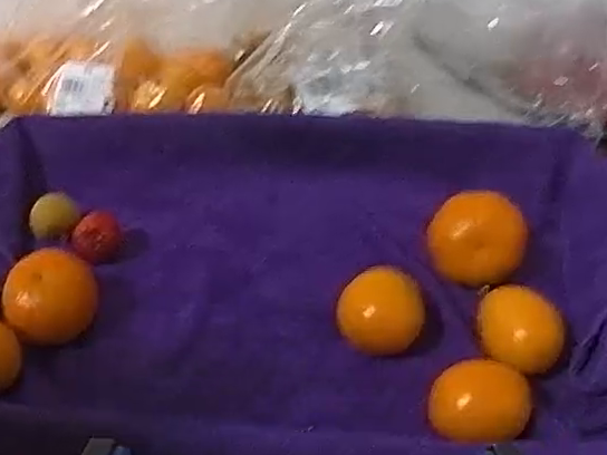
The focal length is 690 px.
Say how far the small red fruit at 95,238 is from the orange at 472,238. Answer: My estimate is 17.0 cm.
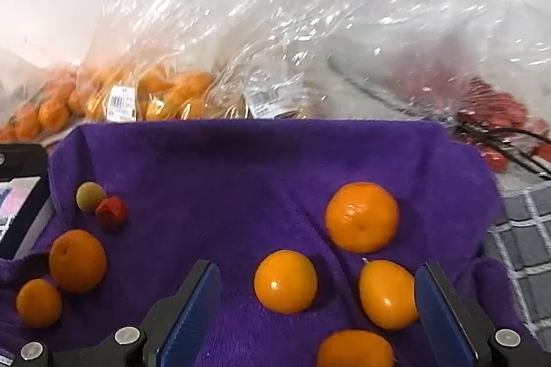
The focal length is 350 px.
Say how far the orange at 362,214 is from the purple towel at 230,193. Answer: My estimate is 10.6 cm.
